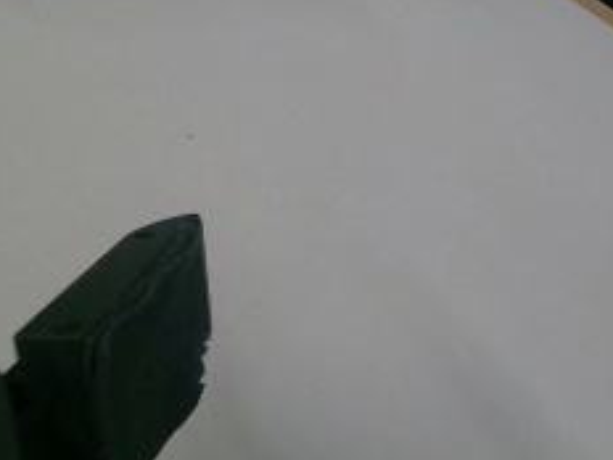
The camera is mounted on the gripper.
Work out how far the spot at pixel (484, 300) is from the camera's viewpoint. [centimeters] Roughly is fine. 19 cm
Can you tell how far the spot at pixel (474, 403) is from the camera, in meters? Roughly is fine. 0.17 m
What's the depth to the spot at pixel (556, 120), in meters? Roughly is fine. 0.29 m
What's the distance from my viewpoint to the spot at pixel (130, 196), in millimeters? 194 mm
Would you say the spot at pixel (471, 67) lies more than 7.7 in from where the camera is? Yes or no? yes
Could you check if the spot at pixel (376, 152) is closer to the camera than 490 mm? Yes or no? yes
